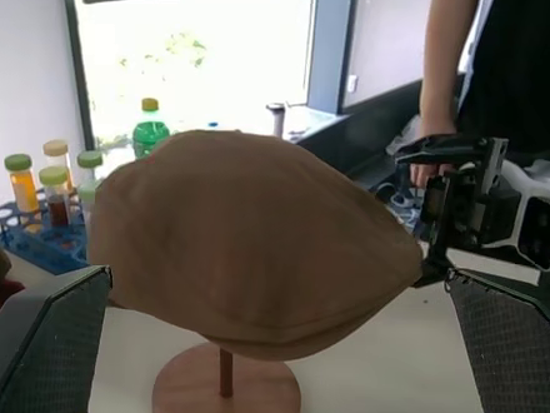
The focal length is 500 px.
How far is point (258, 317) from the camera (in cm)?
29.0
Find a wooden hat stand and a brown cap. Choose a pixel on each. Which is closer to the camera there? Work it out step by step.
Wooden hat stand: pixel (225, 412), depth: about 44.1 cm
Brown cap: pixel (236, 238), depth: about 29.7 cm
Compare the depths: 29.7 < 44.1
Closer: brown cap
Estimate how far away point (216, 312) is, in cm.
29.4
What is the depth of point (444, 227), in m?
0.37
